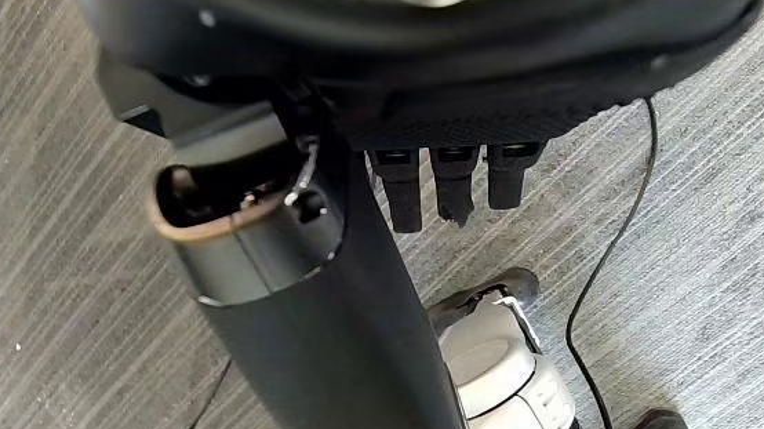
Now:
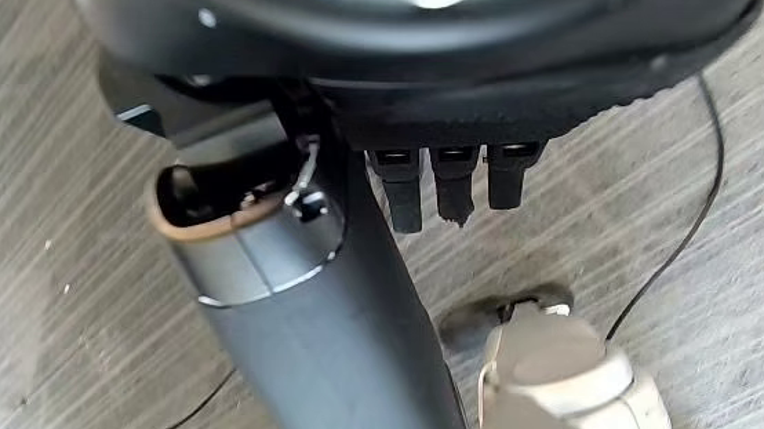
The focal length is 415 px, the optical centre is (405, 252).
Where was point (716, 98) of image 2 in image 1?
hidden
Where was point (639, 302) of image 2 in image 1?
[599, 275]
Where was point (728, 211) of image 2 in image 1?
[667, 177]
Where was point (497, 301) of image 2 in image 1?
[465, 294]
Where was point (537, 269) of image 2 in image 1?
[499, 257]
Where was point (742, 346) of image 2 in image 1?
[699, 303]
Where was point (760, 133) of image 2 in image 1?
[684, 100]
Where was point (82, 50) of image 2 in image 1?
[7, 95]
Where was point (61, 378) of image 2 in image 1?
out of view
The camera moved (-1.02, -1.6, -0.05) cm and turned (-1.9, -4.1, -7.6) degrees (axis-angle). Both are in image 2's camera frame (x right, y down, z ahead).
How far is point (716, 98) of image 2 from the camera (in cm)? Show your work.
In image 1: hidden, so can't triangulate
Depth by eye ~ 49.8 cm
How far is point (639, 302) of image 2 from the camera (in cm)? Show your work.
In image 1: (599, 275)
Lens distortion: small
Without the rotation = (599, 275) rotated by (1.9, 4.1, 7.6) degrees = (632, 290)
Disparity in y = 290 - 302 = -12 px
Pixels from centre = 290 - 252 = 38 px
Depth = (focal length * move down - pixels from centre * move ahead) / disparity = (415 * (-1.6) - 38 * (-0.05)) / (-12) = (-664 - (-1.9)) / (-12) = -662.1 / (-12) = 55.2 cm
